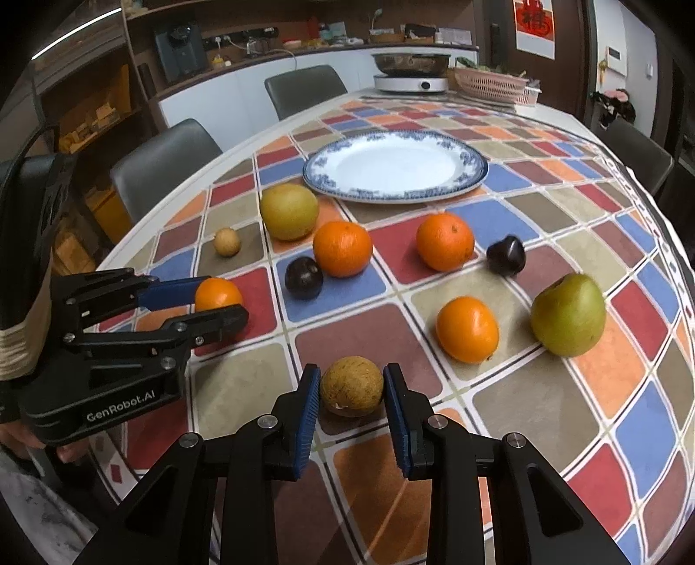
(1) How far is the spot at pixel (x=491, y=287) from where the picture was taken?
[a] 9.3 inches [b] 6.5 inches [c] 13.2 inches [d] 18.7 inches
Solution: b
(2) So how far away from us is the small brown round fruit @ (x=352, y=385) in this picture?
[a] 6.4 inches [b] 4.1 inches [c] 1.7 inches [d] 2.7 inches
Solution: b
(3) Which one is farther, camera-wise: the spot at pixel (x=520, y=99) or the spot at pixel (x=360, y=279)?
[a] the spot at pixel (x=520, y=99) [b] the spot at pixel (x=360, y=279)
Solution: a
